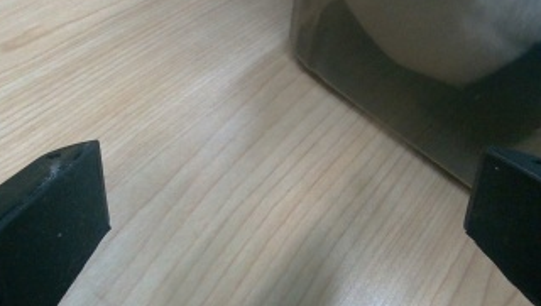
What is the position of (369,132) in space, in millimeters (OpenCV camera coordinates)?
(45, -9, 169)

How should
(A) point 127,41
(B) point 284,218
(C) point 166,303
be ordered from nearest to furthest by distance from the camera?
1. (C) point 166,303
2. (B) point 284,218
3. (A) point 127,41

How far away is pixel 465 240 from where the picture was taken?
0.151 metres

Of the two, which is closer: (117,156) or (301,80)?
(117,156)

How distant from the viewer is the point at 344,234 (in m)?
0.145

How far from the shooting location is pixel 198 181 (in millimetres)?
146

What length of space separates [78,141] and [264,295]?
0.096 metres

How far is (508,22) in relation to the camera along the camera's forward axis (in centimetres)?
10.7

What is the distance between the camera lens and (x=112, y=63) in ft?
0.551

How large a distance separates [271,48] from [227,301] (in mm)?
121

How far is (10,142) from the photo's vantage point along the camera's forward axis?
0.142 m

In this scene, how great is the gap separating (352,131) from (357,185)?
2.7 cm

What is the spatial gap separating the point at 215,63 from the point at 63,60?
71 mm

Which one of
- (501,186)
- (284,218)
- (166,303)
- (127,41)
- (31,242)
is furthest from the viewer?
(127,41)

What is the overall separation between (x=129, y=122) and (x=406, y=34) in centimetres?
11.4

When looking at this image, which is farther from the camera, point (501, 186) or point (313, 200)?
point (313, 200)

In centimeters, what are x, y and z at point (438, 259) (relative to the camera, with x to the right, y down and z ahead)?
(6.5, 4.1, 14.5)

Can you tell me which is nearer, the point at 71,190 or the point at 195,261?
the point at 71,190

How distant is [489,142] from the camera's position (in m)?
0.126

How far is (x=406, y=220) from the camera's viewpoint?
15.1 centimetres

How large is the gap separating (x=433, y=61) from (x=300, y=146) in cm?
6.1

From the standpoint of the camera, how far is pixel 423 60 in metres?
0.133

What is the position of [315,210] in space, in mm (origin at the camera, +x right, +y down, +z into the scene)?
(18, 23, 147)
